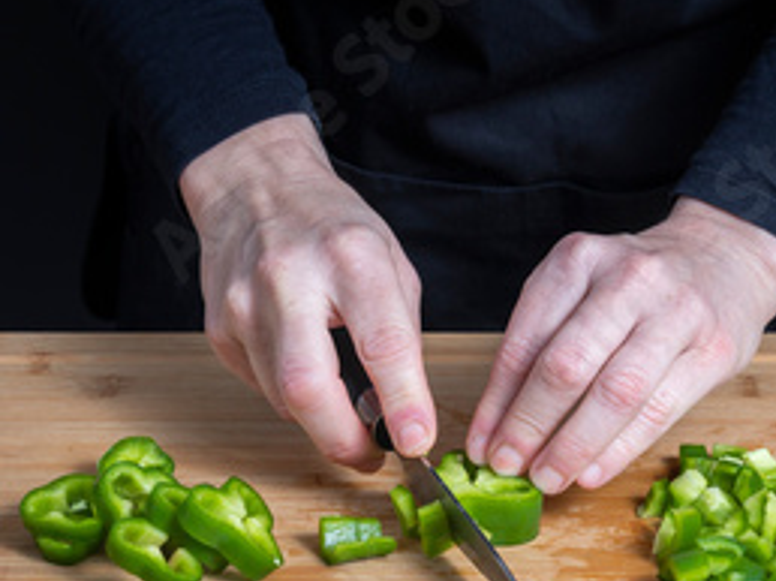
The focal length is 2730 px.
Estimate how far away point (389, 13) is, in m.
1.174
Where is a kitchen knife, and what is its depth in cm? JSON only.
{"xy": [425, 477], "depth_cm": 101.2}
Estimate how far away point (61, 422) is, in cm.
108.9
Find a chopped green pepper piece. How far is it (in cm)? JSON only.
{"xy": [233, 525], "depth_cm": 99.5}
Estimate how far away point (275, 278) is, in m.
1.019
